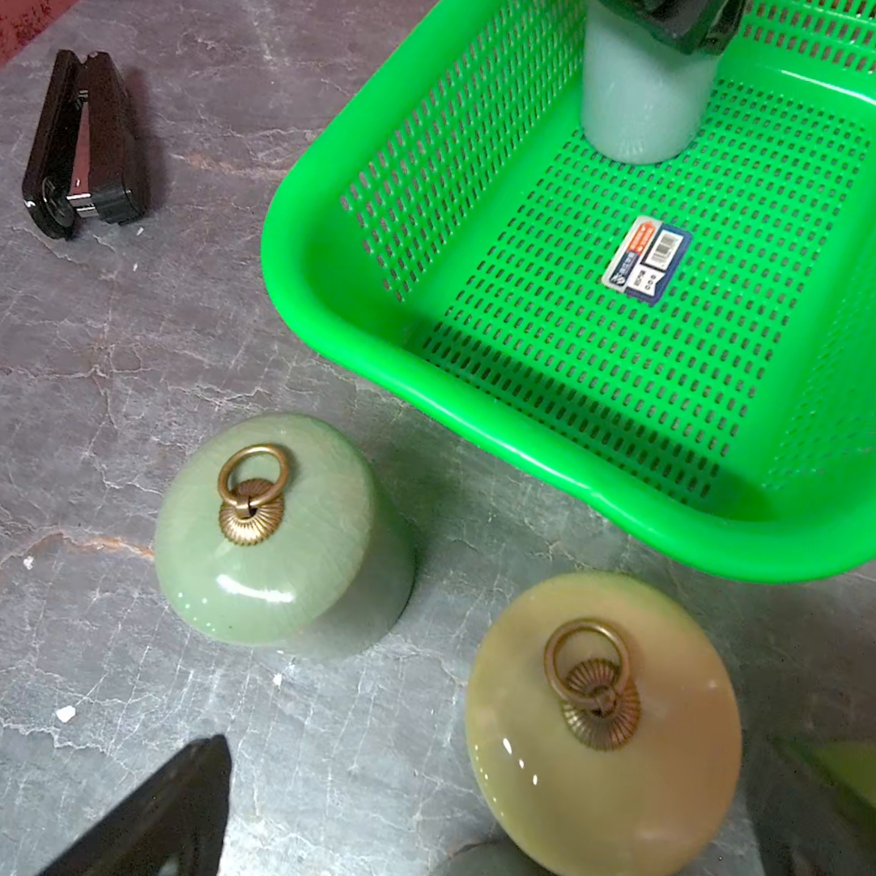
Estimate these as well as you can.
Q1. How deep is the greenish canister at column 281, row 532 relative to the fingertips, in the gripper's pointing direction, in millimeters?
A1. Around 90 millimeters forward.

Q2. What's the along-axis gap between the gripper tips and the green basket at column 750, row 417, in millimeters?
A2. Estimated 196 millimeters.

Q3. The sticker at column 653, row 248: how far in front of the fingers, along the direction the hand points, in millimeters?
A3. Approximately 277 millimeters.

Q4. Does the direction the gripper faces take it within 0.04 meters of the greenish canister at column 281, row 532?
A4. no

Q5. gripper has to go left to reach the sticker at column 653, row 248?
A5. no

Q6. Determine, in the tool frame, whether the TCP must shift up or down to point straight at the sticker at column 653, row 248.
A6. Go up.

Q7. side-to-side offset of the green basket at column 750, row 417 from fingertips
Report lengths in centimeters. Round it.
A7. Around 14 centimeters to the right.

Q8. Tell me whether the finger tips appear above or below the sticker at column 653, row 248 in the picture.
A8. The finger tips appear below the sticker at column 653, row 248 in the picture.

